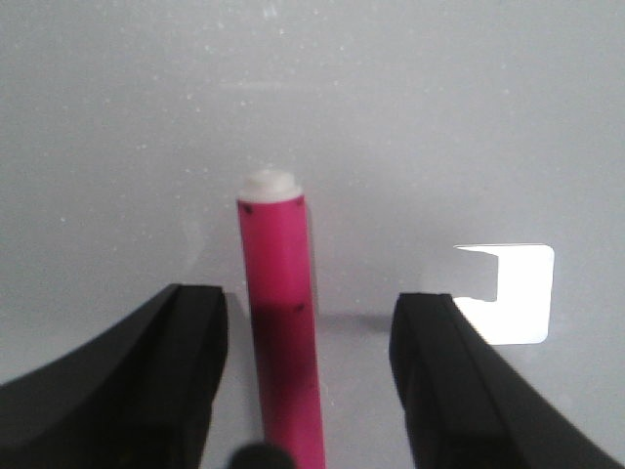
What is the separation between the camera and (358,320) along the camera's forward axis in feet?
0.410

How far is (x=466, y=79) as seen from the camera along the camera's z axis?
0.113 metres

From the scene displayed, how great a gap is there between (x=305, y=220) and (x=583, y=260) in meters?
0.073

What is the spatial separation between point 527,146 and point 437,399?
68 mm

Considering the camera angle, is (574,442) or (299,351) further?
(299,351)

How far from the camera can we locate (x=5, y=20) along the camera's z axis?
108 mm

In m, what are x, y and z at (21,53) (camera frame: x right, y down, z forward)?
(-0.066, -0.036, 0.110)

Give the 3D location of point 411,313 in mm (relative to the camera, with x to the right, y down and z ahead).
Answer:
(21, 21, 102)

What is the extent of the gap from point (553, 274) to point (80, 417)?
0.110 metres

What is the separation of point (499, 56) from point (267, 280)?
7.5cm

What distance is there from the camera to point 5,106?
0.368ft

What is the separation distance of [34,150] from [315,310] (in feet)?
0.257

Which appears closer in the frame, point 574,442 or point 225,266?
point 574,442

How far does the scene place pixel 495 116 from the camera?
0.115 m

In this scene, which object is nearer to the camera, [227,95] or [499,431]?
[499,431]

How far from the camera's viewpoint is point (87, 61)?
11.1 cm

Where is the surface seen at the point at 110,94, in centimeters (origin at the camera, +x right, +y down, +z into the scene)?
(-4.7, -2.8, 11.2)

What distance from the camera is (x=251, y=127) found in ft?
0.375

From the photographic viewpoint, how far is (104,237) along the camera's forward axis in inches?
4.69

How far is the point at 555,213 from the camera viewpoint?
120mm

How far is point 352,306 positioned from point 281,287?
0.083 feet
